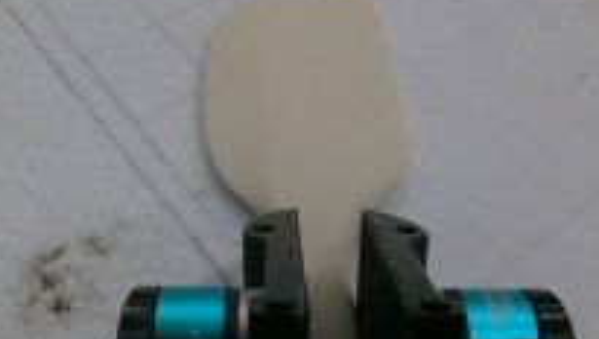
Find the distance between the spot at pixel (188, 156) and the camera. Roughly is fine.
Roughly 0.13 m
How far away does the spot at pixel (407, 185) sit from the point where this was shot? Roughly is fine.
Roughly 0.13 m
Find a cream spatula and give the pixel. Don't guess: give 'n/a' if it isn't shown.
(308, 124)
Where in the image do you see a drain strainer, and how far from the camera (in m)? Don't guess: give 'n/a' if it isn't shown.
n/a
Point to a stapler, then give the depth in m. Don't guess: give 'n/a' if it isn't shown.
n/a
